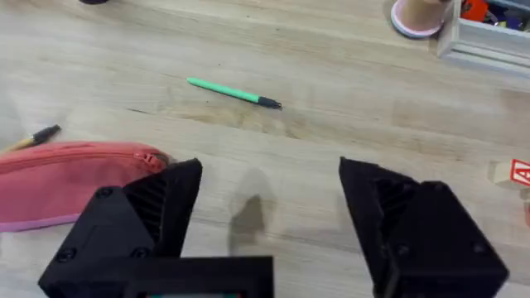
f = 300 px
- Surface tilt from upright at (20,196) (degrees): 27°
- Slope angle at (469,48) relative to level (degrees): 40°
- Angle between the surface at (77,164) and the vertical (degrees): 50°
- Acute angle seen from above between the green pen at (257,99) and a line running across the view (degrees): 19°
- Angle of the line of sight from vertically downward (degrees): 17°
